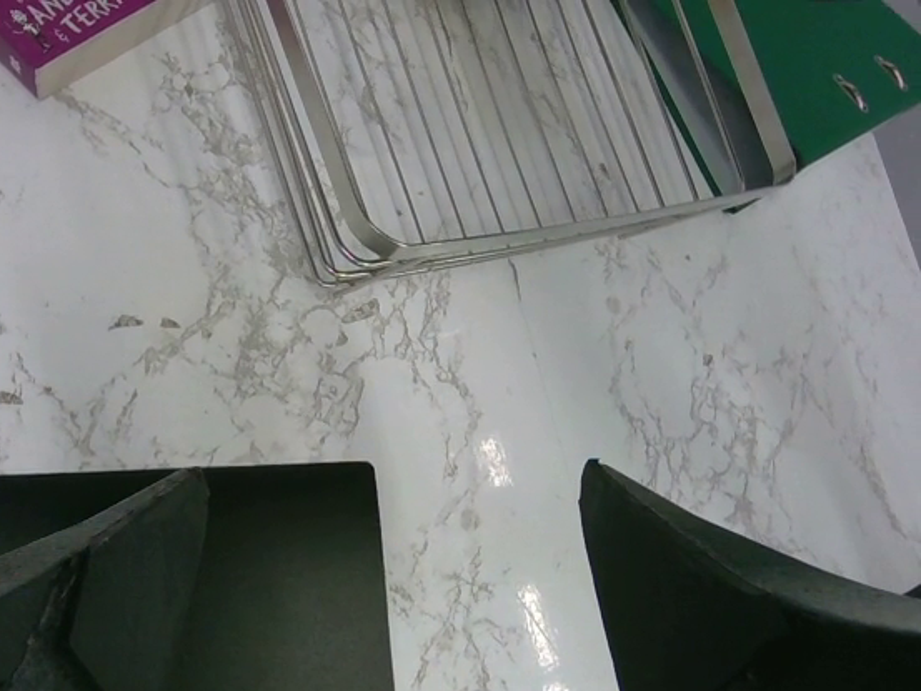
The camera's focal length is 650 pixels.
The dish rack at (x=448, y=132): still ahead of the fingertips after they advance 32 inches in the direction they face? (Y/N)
N.
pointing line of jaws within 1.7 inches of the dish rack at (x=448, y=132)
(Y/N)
N.
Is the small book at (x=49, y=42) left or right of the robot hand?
Should be left.
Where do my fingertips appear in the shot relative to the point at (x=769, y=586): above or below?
The fingertips appear above the point at (x=769, y=586) in the shot.
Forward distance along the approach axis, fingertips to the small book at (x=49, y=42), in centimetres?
24.4 centimetres more.
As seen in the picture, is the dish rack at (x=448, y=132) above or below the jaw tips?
The dish rack at (x=448, y=132) appears above the jaw tips in the picture.
